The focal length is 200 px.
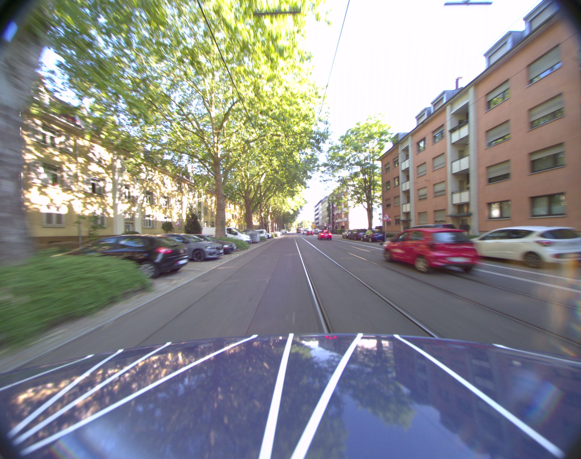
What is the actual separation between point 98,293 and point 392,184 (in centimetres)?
3446

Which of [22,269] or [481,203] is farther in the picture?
[481,203]

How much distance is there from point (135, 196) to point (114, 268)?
22.1 metres

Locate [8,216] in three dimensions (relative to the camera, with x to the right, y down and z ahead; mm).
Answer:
(-5320, -281, 3835)

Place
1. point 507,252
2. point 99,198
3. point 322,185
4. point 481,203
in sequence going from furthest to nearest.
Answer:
point 322,185, point 99,198, point 481,203, point 507,252

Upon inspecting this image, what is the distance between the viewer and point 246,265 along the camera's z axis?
10379mm

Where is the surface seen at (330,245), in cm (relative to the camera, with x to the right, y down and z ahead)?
(387, 139, 2017)

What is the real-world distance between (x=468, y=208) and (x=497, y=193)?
10.1 feet

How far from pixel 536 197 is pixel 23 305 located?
73.2 feet

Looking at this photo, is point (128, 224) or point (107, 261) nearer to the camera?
point (107, 261)

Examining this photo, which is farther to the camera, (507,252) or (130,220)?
(130,220)

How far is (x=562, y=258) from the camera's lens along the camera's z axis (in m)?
6.89

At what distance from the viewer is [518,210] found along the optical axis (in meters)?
14.1

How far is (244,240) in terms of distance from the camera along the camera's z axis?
19.4 m

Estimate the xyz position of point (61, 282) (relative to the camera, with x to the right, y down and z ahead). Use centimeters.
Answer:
(-431, 94, 383)

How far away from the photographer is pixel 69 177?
16.2m

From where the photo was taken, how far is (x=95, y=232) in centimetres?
1545

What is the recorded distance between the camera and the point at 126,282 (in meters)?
5.02

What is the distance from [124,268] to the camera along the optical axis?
5039mm

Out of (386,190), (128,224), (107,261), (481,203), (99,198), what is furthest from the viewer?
(386,190)

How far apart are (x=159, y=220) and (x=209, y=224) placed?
16347 mm

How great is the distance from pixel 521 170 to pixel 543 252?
35.2 feet

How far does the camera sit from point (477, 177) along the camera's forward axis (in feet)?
55.8
